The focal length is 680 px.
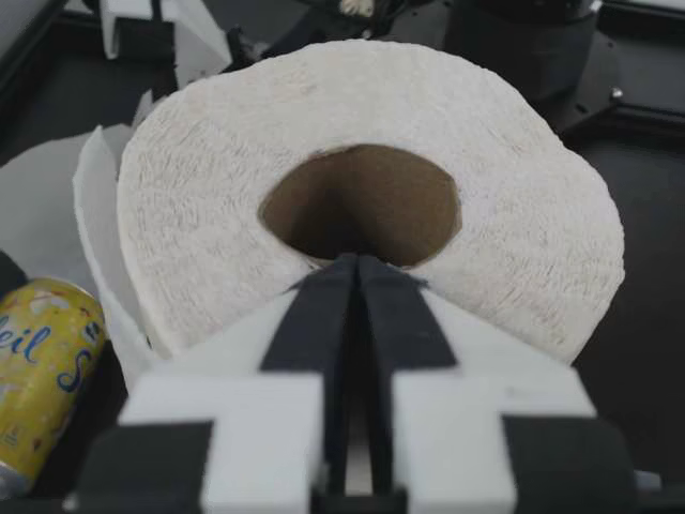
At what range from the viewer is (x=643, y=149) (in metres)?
0.45

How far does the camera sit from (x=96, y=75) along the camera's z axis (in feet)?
1.52

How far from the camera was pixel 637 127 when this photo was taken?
452 millimetres

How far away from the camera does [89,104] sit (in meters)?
0.45
